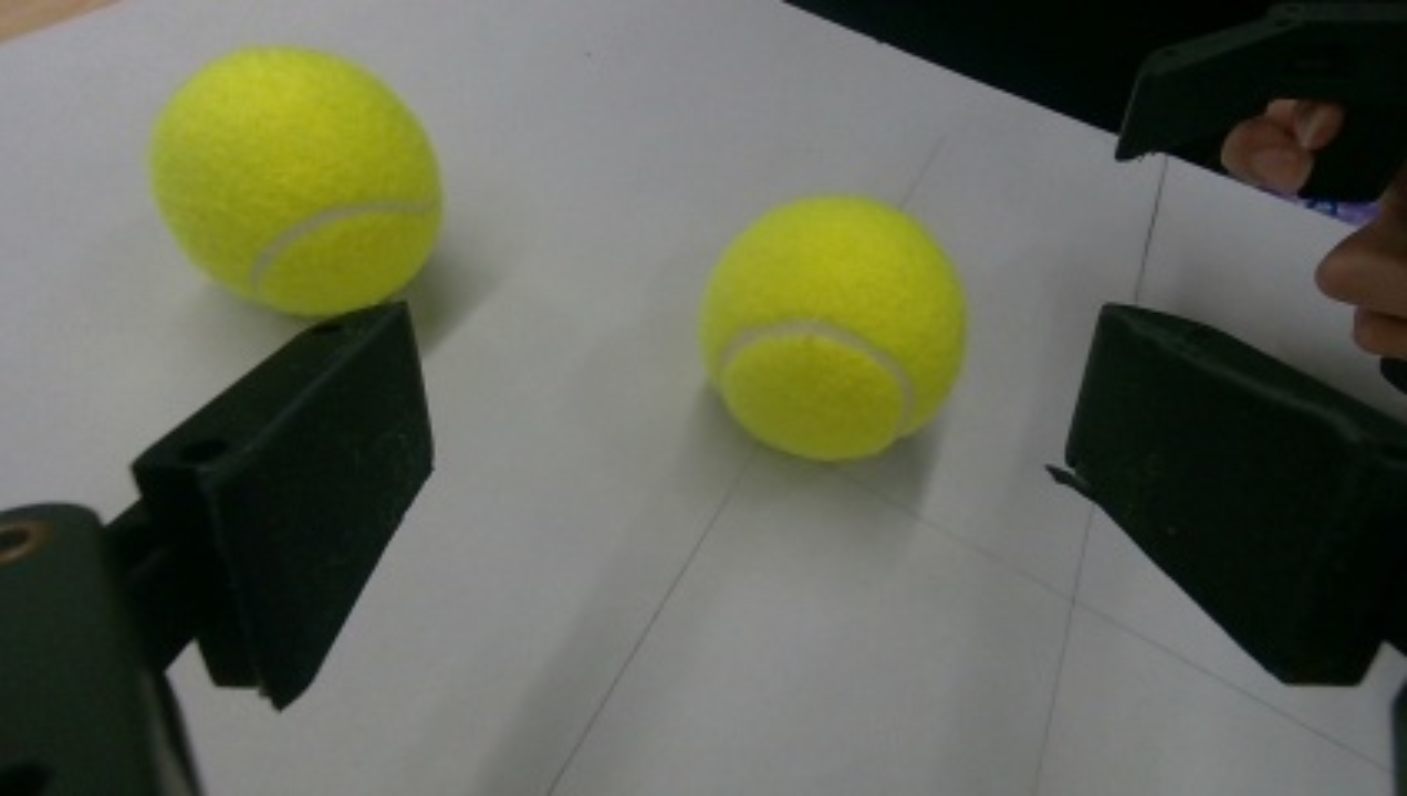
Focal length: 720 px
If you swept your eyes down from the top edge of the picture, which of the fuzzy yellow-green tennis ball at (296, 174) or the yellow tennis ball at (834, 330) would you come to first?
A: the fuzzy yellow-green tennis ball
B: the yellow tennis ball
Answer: A
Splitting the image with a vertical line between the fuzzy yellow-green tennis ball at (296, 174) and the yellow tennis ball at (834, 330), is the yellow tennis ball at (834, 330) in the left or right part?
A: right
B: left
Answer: A
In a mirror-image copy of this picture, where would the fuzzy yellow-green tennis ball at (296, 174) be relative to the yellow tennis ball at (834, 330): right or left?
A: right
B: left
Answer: A
